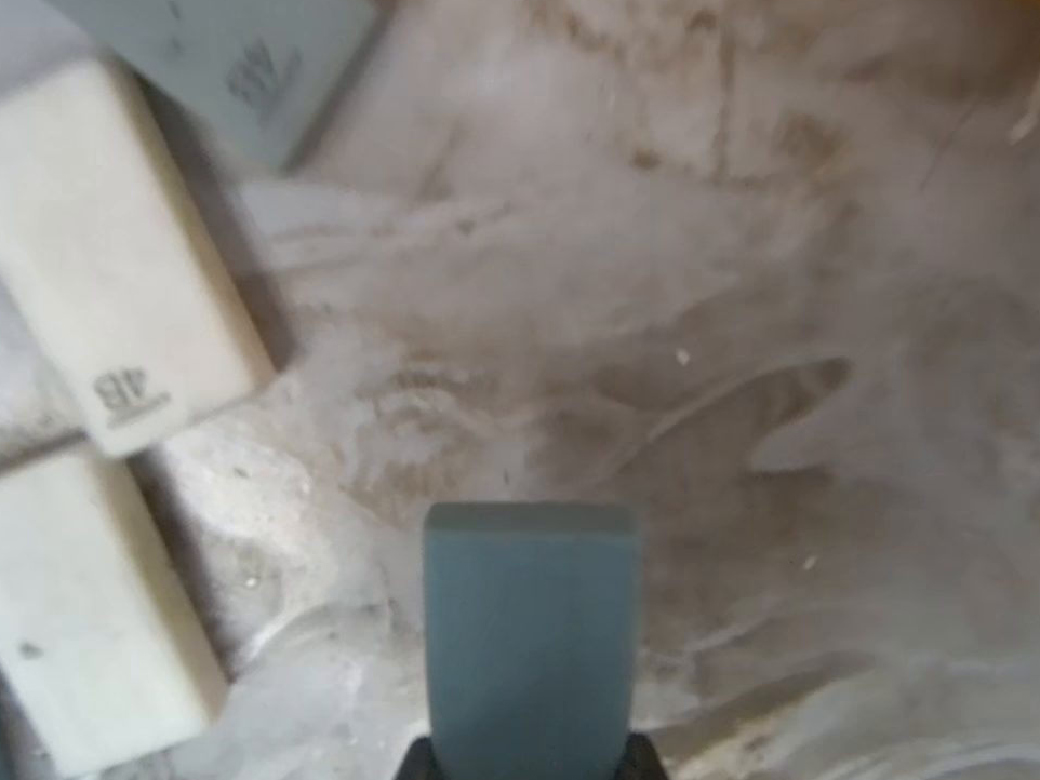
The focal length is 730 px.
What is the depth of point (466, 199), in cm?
10.4
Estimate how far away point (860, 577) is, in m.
0.121
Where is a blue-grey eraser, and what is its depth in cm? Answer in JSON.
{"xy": [528, 568], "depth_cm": 8.0}
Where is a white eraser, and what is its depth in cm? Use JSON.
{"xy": [60, 167], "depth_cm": 9.1}
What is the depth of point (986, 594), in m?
0.123
